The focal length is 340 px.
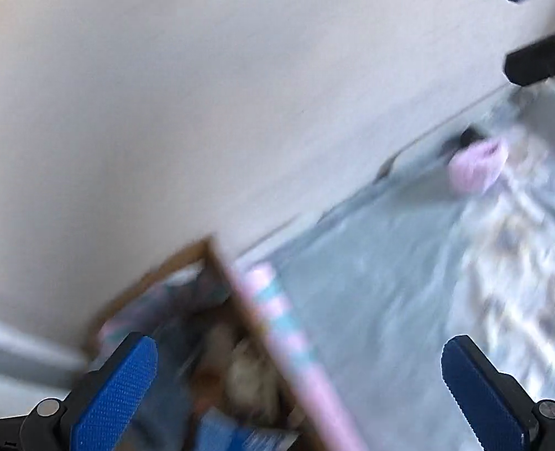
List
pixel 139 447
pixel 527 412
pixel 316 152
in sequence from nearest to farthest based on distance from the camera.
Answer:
pixel 527 412 < pixel 139 447 < pixel 316 152

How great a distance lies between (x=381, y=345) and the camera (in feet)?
0.94

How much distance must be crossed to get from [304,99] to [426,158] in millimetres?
173

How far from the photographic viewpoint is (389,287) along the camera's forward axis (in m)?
0.31

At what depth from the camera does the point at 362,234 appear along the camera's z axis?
0.35 meters

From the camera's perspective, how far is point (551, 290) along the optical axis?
246mm

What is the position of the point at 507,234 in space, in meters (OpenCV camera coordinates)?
(0.235, 0.004, 0.291)

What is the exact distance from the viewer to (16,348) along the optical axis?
0.767ft

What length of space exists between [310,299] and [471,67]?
29.9 centimetres

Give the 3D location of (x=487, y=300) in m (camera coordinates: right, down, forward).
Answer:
(0.196, 0.067, 0.268)

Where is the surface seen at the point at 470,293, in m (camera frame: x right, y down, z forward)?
(0.182, 0.061, 0.278)

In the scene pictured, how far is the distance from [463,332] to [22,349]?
415mm

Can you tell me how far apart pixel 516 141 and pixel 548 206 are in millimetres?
103

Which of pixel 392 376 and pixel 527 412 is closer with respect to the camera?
pixel 527 412

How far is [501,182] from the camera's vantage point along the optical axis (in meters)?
0.32

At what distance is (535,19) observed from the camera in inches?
9.66

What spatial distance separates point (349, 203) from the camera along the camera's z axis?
1.219 feet

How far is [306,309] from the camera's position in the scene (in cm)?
32.8

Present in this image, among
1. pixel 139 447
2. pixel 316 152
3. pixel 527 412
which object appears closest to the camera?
pixel 527 412

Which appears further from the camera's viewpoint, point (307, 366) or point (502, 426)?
point (307, 366)

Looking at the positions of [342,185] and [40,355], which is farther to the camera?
[342,185]

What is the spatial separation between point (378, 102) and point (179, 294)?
27.3 centimetres

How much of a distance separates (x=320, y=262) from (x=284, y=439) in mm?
187
